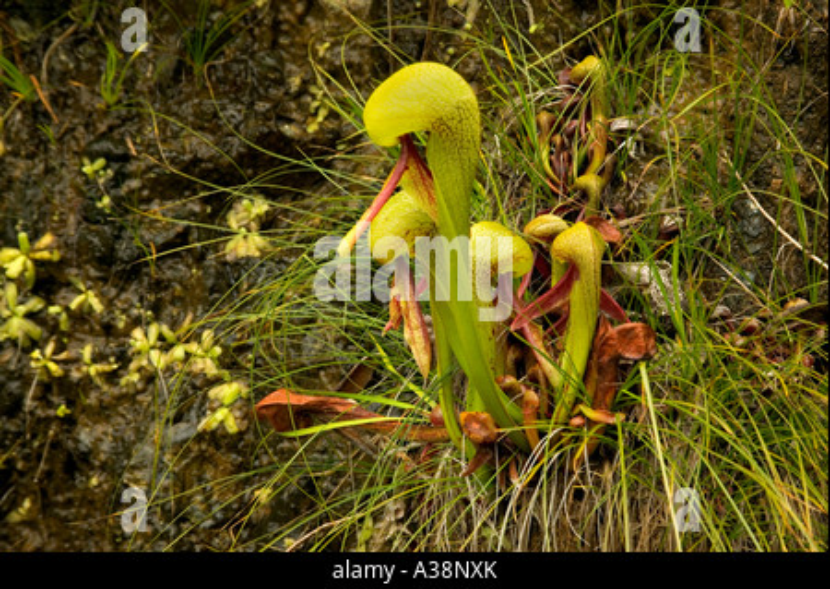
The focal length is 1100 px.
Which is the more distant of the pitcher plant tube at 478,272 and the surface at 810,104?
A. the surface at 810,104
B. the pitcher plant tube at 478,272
A

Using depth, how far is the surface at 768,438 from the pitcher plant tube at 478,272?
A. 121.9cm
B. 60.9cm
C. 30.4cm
C

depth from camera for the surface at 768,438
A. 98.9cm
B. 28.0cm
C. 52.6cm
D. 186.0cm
A

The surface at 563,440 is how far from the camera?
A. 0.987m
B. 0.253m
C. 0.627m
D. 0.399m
A

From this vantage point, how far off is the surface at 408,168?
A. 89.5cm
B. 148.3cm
A

